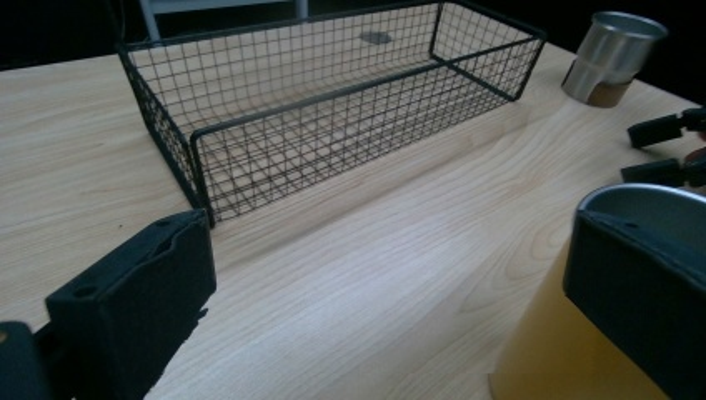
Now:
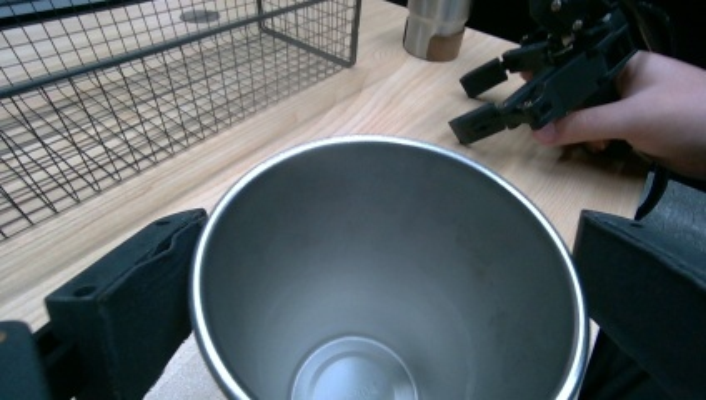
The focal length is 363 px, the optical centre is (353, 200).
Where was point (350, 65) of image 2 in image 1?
[514, 100]
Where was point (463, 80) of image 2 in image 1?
[632, 130]
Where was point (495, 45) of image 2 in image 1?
[656, 97]
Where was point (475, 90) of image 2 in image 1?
[642, 142]
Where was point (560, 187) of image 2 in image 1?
out of view
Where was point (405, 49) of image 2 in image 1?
[564, 90]
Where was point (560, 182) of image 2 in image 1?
out of view
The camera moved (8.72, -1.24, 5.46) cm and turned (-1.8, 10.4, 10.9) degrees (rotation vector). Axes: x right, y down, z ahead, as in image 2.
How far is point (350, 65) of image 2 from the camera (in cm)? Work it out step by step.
Same point in image 1: (514, 100)
Lens distortion: small
With the camera's turn undone = (514, 100) rotated by (1.8, -10.4, -10.9) degrees = (421, 72)
Disparity in x = 421 - 350 = 71 px
Pixels from centre = 421 - 353 = 68 px
Depth = (focal length * move right - pixels from centre * move ahead) / disparity = (363 * 8.72 - 68 * 5.46) / 71 = (3165.36 - 371.28) / 71 = 2794.08 / 71 = 39.4 cm
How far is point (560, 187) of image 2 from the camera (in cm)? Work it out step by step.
Same point in image 1: out of view, so can't triangulate
Estimated depth ~ 27.8 cm
